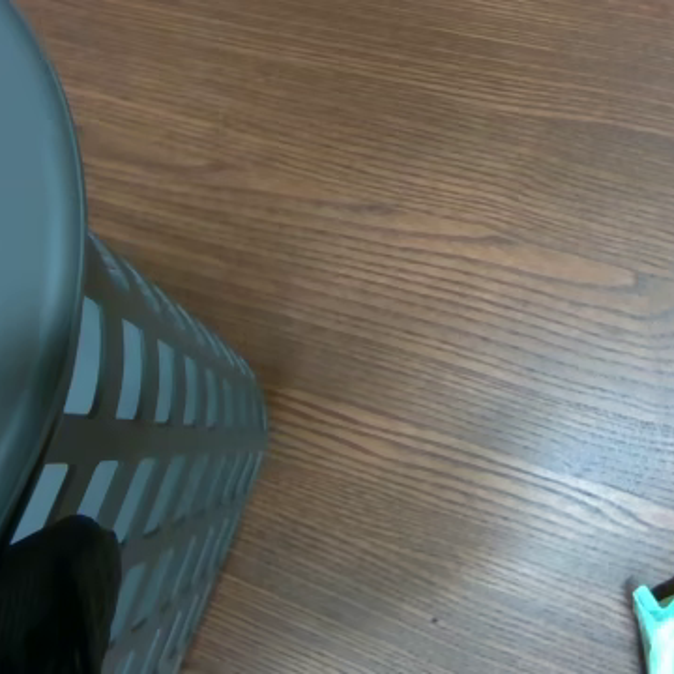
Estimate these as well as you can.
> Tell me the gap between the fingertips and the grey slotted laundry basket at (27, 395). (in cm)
about 5.8 cm
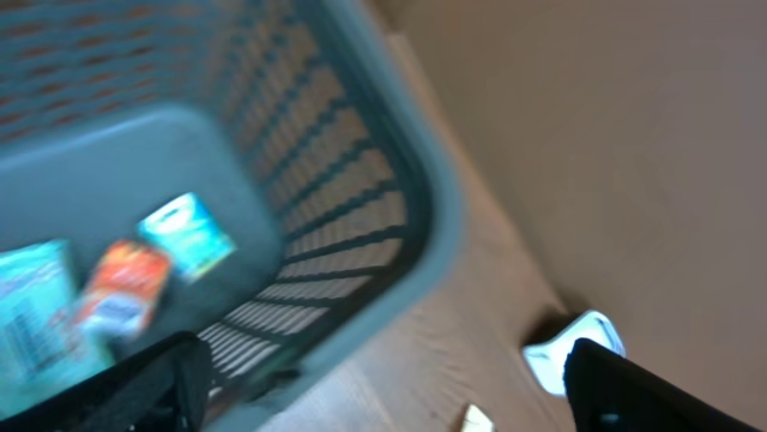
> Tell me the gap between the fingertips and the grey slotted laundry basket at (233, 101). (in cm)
about 36.4 cm
